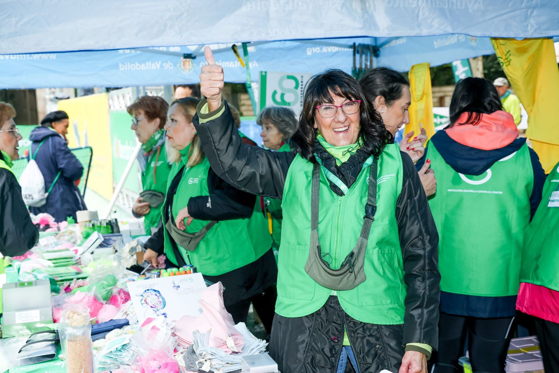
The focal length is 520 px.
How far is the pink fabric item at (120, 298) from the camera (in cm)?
279.5
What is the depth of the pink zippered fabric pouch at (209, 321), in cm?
206.4
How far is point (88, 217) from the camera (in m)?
4.855
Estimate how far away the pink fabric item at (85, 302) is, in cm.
267.4
